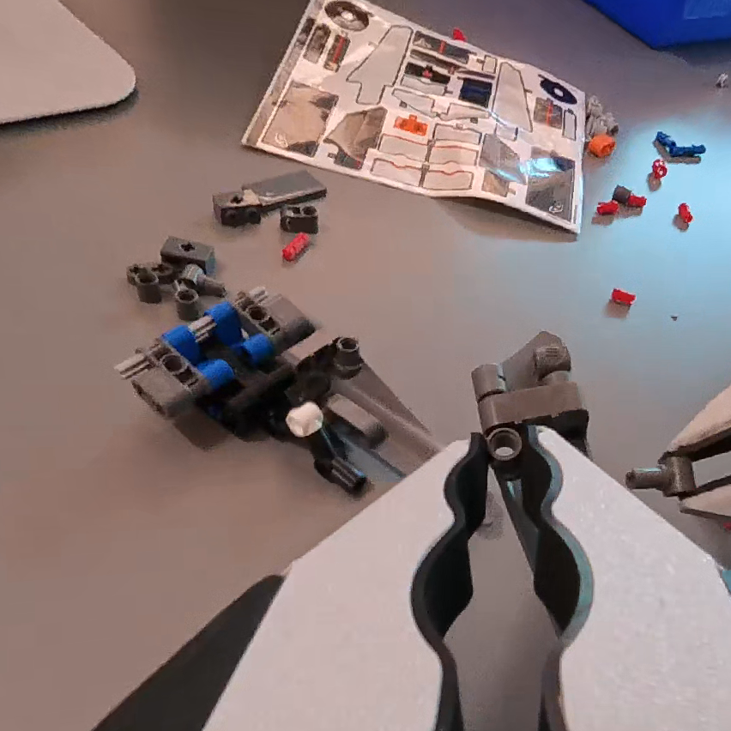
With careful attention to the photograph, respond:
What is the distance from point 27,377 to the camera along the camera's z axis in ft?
0.804

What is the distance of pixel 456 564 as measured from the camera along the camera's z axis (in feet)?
0.324

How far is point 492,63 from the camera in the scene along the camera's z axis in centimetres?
43.9

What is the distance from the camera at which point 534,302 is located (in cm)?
29.8

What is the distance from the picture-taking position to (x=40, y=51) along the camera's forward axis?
385mm

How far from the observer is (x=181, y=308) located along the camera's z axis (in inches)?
10.48

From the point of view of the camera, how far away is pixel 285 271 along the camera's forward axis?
29.6 centimetres
